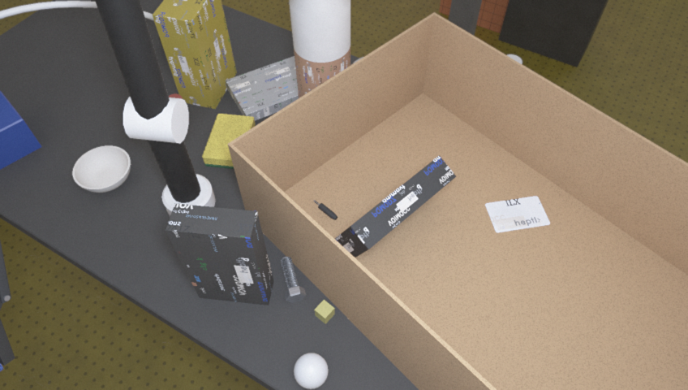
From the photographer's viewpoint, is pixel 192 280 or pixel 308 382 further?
pixel 192 280

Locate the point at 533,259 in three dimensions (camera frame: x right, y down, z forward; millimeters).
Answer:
(275, 93, 797)

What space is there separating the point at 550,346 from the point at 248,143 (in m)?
0.479

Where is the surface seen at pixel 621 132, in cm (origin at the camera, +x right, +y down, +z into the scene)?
(36.8, -8.2, 72.7)

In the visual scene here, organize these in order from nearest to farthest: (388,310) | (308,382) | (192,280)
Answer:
(388,310) → (308,382) → (192,280)

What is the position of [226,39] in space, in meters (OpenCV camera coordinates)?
(-0.205, -0.272, 0.963)

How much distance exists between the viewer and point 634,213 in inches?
31.02

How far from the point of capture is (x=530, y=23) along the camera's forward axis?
213.6 centimetres

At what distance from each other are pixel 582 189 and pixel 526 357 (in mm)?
283

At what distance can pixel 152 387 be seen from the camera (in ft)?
4.757

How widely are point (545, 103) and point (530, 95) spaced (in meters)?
0.026

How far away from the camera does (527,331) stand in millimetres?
733

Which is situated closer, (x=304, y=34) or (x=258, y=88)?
(x=304, y=34)

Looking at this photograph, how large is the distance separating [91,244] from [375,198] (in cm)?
43.3

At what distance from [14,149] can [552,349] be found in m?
0.876

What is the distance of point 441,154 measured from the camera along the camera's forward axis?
0.913 m

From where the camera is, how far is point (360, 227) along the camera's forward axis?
28.34 inches

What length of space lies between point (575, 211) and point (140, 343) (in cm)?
120.4

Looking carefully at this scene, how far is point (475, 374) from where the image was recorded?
53.3 cm

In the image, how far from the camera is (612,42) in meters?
2.257

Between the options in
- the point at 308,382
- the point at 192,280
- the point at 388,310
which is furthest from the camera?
the point at 192,280

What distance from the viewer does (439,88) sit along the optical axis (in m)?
0.956
